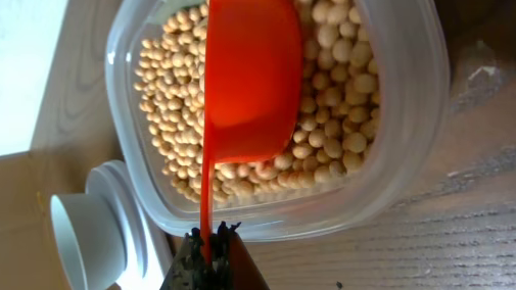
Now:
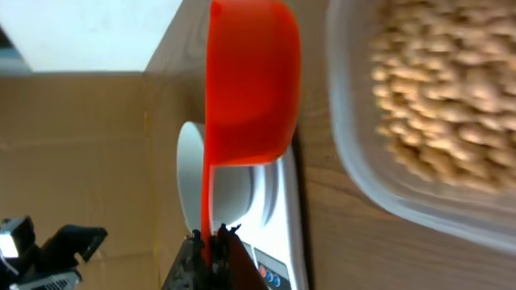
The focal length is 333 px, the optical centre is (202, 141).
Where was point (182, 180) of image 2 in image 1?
[63, 255]
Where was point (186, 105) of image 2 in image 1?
[69, 177]
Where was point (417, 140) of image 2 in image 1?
[184, 174]
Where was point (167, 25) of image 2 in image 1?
[38, 103]
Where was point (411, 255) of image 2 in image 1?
hidden
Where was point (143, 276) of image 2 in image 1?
out of view
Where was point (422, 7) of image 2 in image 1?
[159, 81]
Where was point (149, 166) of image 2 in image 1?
[53, 248]
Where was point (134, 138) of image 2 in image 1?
[30, 222]
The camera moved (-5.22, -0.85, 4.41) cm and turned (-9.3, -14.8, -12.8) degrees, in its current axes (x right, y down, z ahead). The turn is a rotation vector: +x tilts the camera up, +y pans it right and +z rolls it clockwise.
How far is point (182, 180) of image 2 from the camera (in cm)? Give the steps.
Same point in image 1: (63, 255)
Lens distortion: small
Without the rotation = (63, 255) rotated by (9.3, 14.8, 12.8) degrees = (145, 171)
Disparity in x = 145 − 182 = -37 px
Pixels from centre = 145 − 202 = -57 px
Depth = (focal length × move right − pixels from centre × move ahead) / disparity = (333 × (-5.22) − (-57) × 4.41) / (-37) = (-1738.26 − (-251.37)) / (-37) = -1486.89 / (-37) = 40.2 cm
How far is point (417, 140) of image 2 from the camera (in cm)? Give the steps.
Same point in image 1: (184, 174)
Lens distortion: small
Without the rotation = (184, 174) rotated by (9.3, 14.8, 12.8) degrees = (269, 125)
Disparity in x = 269 − 417 = -148 px
Pixels from centre = 269 − 202 = 67 px
Depth = (focal length × move right − pixels from centre × move ahead) / disparity = (333 × (-5.22) − 67 × 4.41) / (-148) = (-1738.26 − 295.47) / (-148) = -2033.73 / (-148) = 13.7 cm
